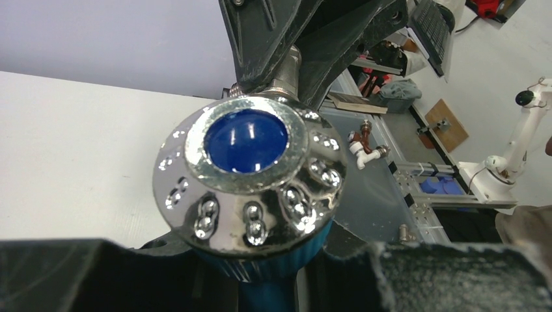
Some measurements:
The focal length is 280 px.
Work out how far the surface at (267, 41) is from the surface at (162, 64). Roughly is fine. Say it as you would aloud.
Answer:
seventy-five centimetres
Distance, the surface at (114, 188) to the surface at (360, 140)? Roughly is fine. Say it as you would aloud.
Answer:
sixty-seven centimetres
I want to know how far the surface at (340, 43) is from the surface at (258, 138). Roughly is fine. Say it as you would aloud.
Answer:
thirteen centimetres
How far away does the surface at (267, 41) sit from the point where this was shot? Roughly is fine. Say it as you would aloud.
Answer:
fourteen centimetres
